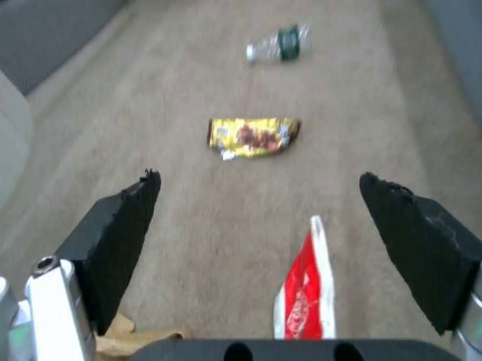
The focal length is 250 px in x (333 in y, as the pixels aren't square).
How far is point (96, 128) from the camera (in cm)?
65.0
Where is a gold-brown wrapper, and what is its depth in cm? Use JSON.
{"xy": [248, 138], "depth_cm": 52.8}
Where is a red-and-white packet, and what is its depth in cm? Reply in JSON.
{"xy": [304, 310], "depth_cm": 30.3}
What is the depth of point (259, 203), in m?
0.46
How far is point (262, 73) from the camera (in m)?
0.68
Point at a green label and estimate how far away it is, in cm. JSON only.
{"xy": [288, 36], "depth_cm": 65.8}
